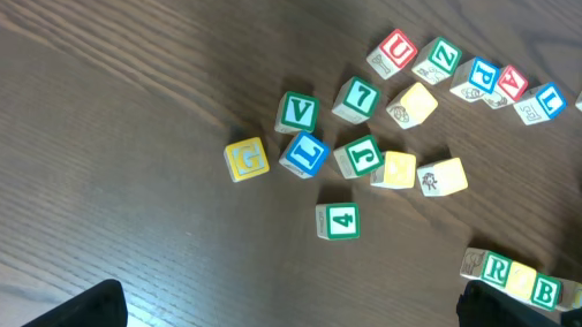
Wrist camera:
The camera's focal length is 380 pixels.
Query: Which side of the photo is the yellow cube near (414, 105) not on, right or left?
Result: left
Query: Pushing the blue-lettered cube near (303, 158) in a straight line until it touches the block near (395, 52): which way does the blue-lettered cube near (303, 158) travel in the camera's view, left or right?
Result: right
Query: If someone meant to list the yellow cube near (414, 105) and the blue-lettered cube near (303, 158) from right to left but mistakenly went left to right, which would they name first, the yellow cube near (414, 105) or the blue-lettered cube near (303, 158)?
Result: the blue-lettered cube
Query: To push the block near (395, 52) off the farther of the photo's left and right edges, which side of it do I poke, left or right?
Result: right
